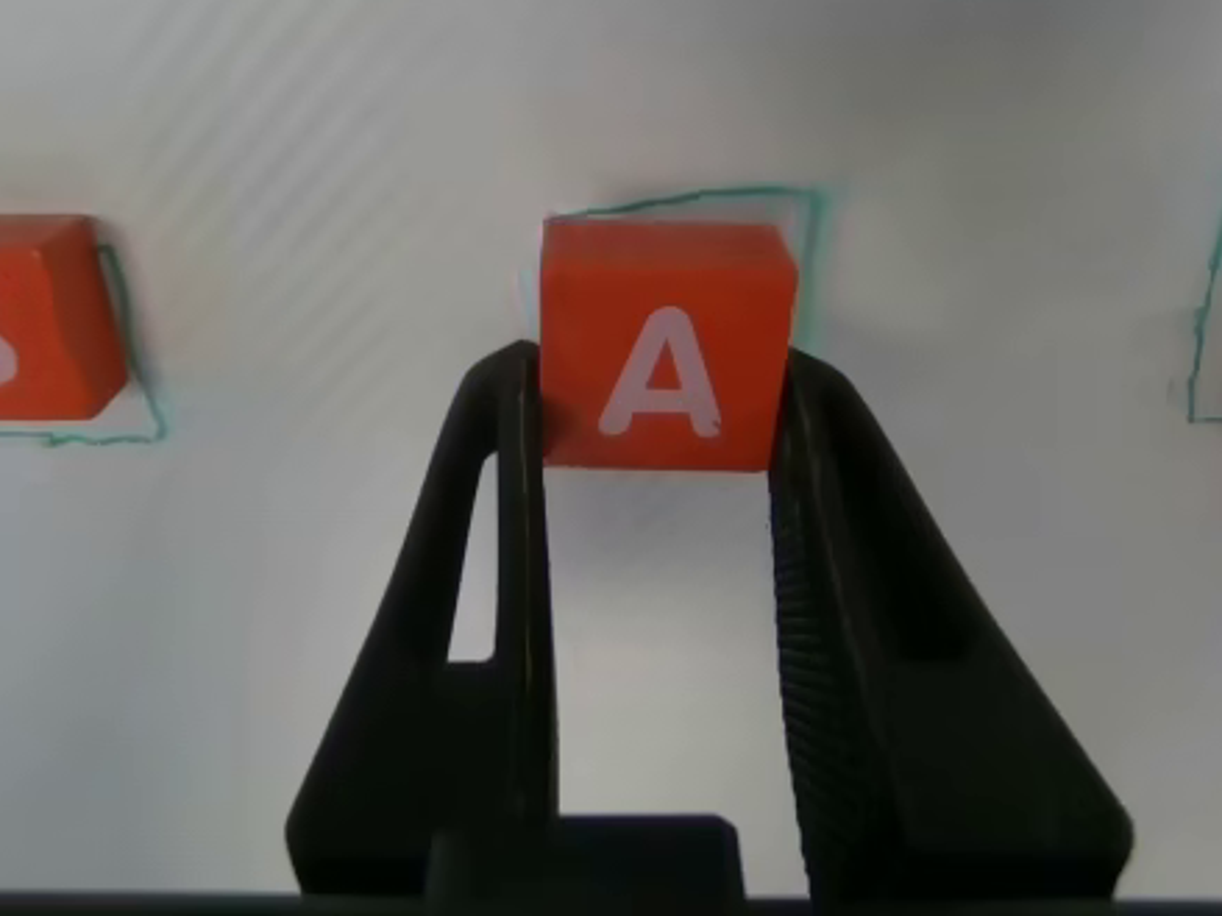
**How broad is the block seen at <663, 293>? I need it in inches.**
1.2in.

